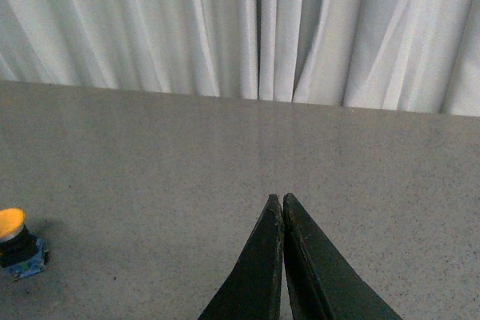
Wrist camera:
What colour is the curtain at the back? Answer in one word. White
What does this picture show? It shows a mostly bare grey surface with a pale curtain behind it, a small object with a rounded orange top at the left, and dark pointed gripper fingers at the bottom.
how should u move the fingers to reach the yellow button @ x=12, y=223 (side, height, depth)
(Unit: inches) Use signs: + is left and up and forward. [+9.9, -6.5, +5.8]
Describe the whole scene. A plain grey speckled surface fills most of the view, with pale, pleated curtains hanging along its far side. At the left edge is a small object with an orange top, a black middle and a blue base. Two dark, pointed gripper fingers reach in from the bottom, right of centre.
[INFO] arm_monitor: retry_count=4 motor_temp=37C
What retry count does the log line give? The log line gives a retry count of 4.
